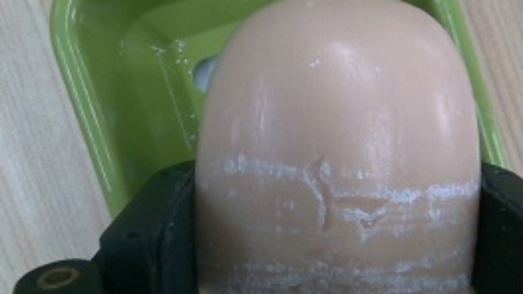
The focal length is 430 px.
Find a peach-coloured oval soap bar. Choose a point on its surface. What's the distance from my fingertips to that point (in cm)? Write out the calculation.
Where the fingertips would meet: pixel (339, 203), depth ≈ 11.2 cm
Peach-coloured oval soap bar: pixel (337, 173), depth ≈ 7.4 cm
Ahead = object depth − fingertip depth = 7.4 − 11.2 = -3.8 cm
Right of the fingertips ≈ -0.3 cm
Down from the fingertips ≈ -0.7 cm
Total distance = √(ahead² + right² + down²) = √((-3.8)² + (-0.3)² + (-0.7)²) = 3.9 cm
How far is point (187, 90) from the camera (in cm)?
12.4
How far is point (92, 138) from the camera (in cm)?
10.1
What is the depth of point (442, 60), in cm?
7.9
